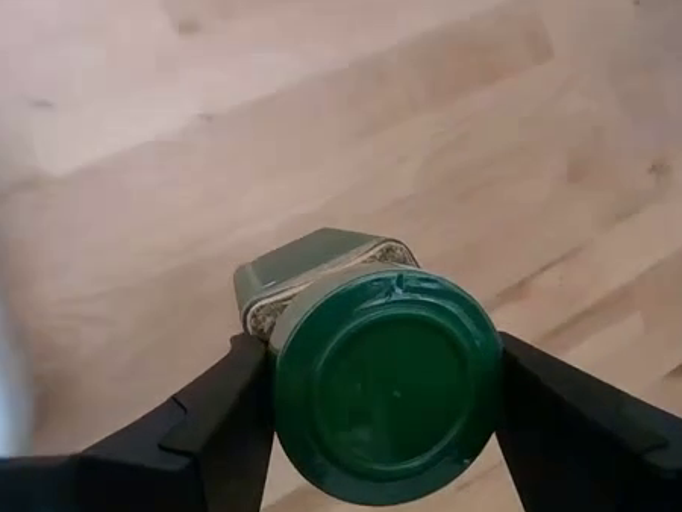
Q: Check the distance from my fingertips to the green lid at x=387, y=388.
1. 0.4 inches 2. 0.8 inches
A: 2. 0.8 inches
